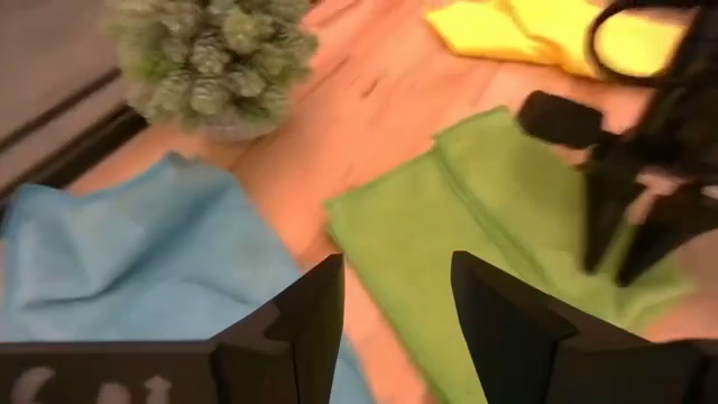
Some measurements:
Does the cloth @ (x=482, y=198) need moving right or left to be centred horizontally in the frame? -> left
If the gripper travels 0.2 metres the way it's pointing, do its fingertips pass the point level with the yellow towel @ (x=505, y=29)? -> no
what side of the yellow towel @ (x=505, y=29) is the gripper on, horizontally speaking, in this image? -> left
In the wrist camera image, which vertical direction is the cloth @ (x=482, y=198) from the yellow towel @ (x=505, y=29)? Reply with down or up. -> down
